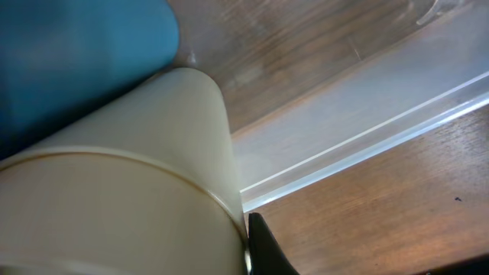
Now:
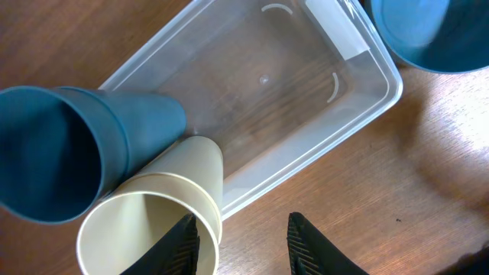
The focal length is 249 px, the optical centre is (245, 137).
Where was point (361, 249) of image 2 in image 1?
[398, 227]
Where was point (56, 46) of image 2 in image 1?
out of view
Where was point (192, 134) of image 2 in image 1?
[186, 62]
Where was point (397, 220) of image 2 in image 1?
[457, 199]
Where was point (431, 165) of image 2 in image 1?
out of view
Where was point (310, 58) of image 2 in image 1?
out of view
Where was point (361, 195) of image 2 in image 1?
[420, 167]
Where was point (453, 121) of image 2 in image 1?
out of view
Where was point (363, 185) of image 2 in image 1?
[428, 154]
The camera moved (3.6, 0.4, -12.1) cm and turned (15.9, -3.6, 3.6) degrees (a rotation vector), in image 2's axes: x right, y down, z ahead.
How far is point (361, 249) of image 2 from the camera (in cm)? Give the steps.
Same point in image 1: (398, 227)
Lens distortion: small
Corrected for the turn = (398, 227) rotated by (-15.9, 3.6, -3.6) degrees = (456, 310)
Disparity in x = 456 - 361 = 95 px
Pixels from centre = 456 - 245 = 211 px
Depth = (focal length * move right - pixels from centre * move ahead) / disparity = (249 * 3.6 - 211 * (-12.1)) / 95 = (896.4 - (-2553.1)) / 95 = 3449.5 / 95 = 36.3 cm
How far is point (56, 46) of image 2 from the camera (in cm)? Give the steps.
Same point in image 1: out of view, so can't triangulate
Depth: about 34.7 cm
